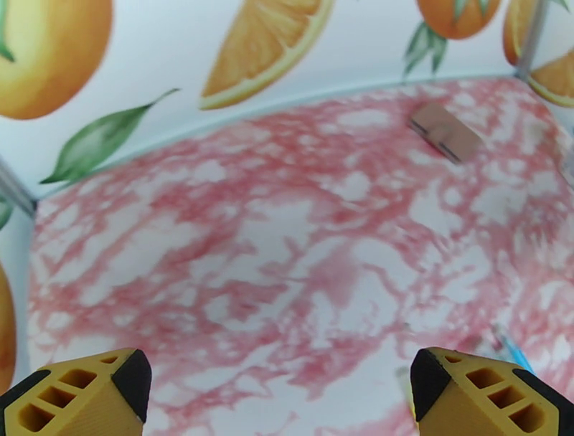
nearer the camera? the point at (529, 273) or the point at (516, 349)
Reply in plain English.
Comparing the point at (529, 273) and the point at (516, 349), the smaller distance from the camera belongs to the point at (516, 349).
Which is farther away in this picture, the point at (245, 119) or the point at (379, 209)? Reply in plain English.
When the point at (245, 119) and the point at (379, 209) are compared by camera distance, the farther is the point at (245, 119).
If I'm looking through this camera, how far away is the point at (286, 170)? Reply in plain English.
The camera sees the point at (286, 170) at a depth of 384 millimeters.
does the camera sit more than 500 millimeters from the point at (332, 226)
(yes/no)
No.
